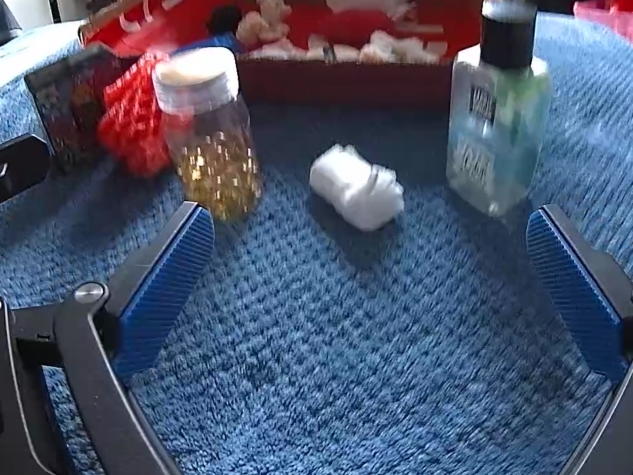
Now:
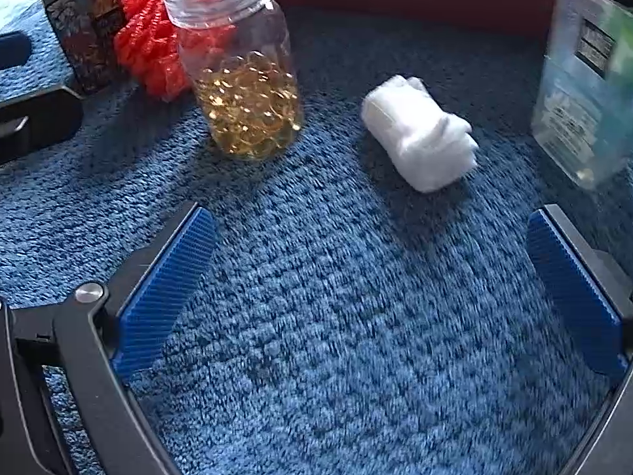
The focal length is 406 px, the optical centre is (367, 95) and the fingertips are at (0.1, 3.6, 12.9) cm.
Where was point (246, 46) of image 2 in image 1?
[216, 129]
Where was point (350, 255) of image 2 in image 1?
[315, 280]
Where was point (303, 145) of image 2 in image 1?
[266, 206]
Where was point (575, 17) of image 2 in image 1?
[467, 84]
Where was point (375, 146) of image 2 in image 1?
[322, 203]
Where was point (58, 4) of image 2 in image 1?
[44, 92]
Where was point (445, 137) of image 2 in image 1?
[378, 186]
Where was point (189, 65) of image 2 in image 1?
[174, 143]
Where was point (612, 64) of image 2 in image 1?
[497, 117]
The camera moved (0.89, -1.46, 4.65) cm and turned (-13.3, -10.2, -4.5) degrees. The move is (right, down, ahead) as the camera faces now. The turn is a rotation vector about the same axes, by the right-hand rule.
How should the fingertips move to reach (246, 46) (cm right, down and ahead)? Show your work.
In image 1: (216, 129)
Lens distortion: small
With the camera's turn undone = (216, 129) rotated by (13.3, 10.2, 4.5) degrees = (295, 26)
Disparity in x = 295 - 246 = 49 px
Pixels from centre = 295 - 367 = -72 px
Depth = (focal length · move right - pixels from centre · move ahead) / disparity = (406 · 0.89 - (-72) · 4.65) / 49 = (361.34 - (-334.8)) / 49 = 696.14 / 49 = 14.2 cm
Right of the camera ≈ -4.4 cm
Down from the camera ≈ -1.8 cm
Offset = (right, down, depth) - fingertips = (-4.4, -1.8, 14.2) - (0.1, 3.6, 12.9) = (-4.5, -5.4, 1.3) cm
If I closed now, would that point be between the fingertips? no
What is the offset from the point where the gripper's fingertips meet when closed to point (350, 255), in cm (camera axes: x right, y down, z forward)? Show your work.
In image 1: (315, 280)
Lens distortion: too large to triangulate
Depth ≈ 13.0 cm
Right of the camera ≈ -0.6 cm
Down from the camera ≈ 5.4 cm
Offset = (right, down, depth) - fingertips = (-0.6, 5.4, 13.0) - (0.1, 3.6, 12.9) = (-0.7, 1.8, 0.1) cm
If I closed now, would that point be between the fingertips? maybe
